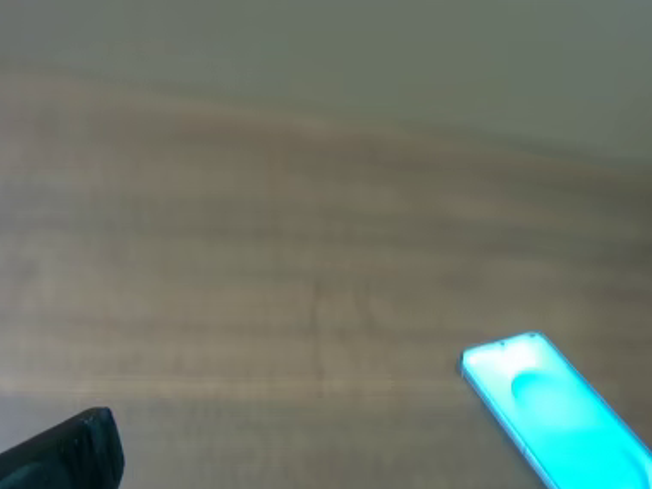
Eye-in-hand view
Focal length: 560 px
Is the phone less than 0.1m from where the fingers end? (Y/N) N.
